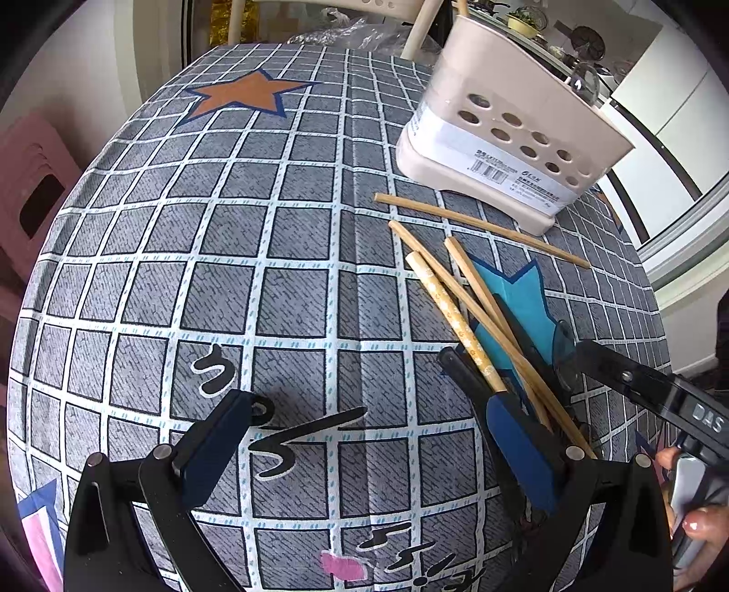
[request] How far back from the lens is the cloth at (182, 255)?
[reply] 0.129 m
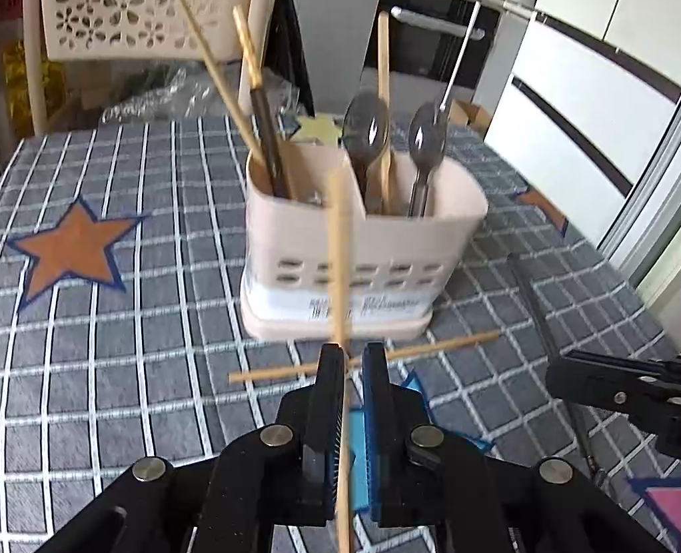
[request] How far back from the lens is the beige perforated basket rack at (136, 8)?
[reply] 0.420 m
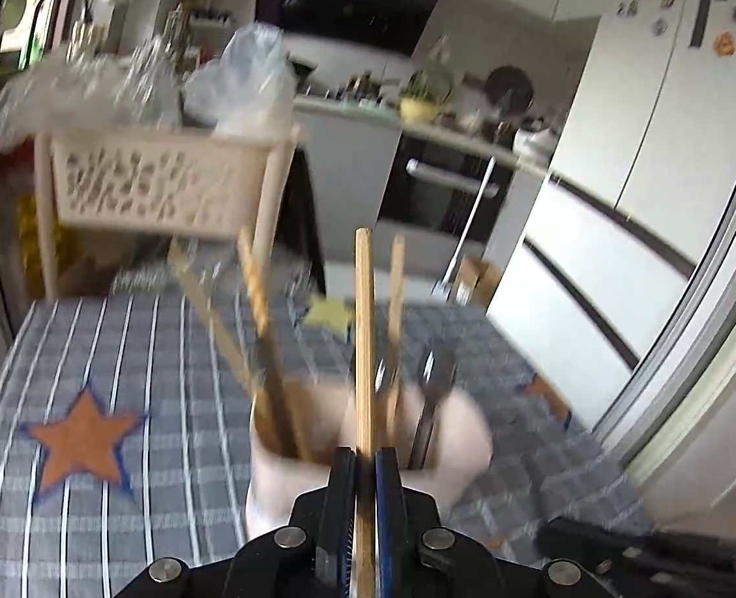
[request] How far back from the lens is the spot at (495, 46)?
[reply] 1.978 m
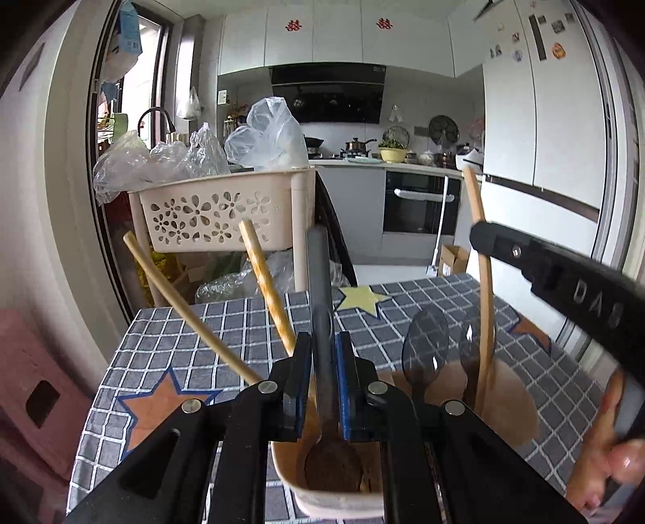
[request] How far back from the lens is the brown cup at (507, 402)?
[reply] 0.117 m
